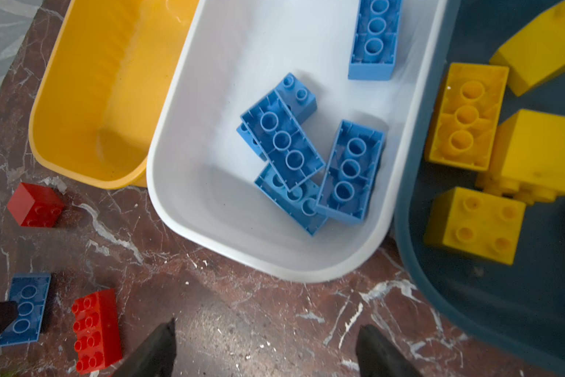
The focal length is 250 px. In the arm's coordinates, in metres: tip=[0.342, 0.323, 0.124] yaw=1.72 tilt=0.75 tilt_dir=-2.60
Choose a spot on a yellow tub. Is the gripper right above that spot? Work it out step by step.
Yellow tub: at (101, 94)
Going straight down, the gripper lands at: (306, 291)
Error right in the picture ≈ -0.222 m
Error up in the picture ≈ 0.194 m
Picture right, in the arm's axes = (cos(yaw), sin(yaw)) = (cos(1.72), sin(1.72)) = (-0.149, 0.989)
Picture up, in the arm's axes = (-sin(yaw), cos(yaw)) = (-0.989, -0.149)
Move = error right × picture right + error up × picture up = -0.222 × (-0.149, 0.989) + 0.194 × (-0.989, -0.149) = (-0.159, -0.248) m
New position = tip + move = (0.342, 0.323) + (-0.159, -0.248) = (0.183, 0.075) m
Distance to move = √((-0.159)² + (-0.248)²) = 0.295 m
Lined up (within 0.02 m)? 0.295 ≥ 0.02, so no
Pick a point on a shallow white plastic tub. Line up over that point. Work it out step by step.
Shallow white plastic tub: at (272, 24)
Going straight down, the gripper lands at: (306, 291)
Error right in the picture ≈ -0.019 m
Error up in the picture ≈ 0.228 m
Picture right, in the arm's axes = (cos(yaw), sin(yaw)) = (cos(1.72), sin(1.72)) = (-0.149, 0.989)
Picture up, in the arm's axes = (-sin(yaw), cos(yaw)) = (-0.989, -0.149)
Move = error right × picture right + error up × picture up = -0.019 × (-0.149, 0.989) + 0.228 × (-0.989, -0.149) = (-0.223, -0.053) m
New position = tip + move = (0.342, 0.323) + (-0.223, -0.053) = (0.119, 0.270) m
Distance to move = √((-0.223)² + (-0.053)²) = 0.229 m
Lined up already (within 0.02 m)? 0.229 ≥ 0.02, so no
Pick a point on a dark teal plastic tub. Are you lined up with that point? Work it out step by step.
Dark teal plastic tub: at (544, 307)
Going straight down, the gripper lands at: (306, 291)
Error right in the picture ≈ 0.143 m
Error up in the picture ≈ -0.002 m
Picture right, in the arm's axes = (cos(yaw), sin(yaw)) = (cos(1.72), sin(1.72)) = (-0.149, 0.989)
Picture up, in the arm's axes = (-sin(yaw), cos(yaw)) = (-0.989, -0.149)
Move = error right × picture right + error up × picture up = 0.143 × (-0.149, 0.989) + (-0.002) × (-0.989, -0.149) = (-0.019, 0.142) m
New position = tip + move = (0.342, 0.323) + (-0.019, 0.142) = (0.323, 0.465) m
Distance to move = √((-0.019)² + 0.142²) = 0.143 m
Lined up (within 0.02 m)? 0.143 ≥ 0.02, so no
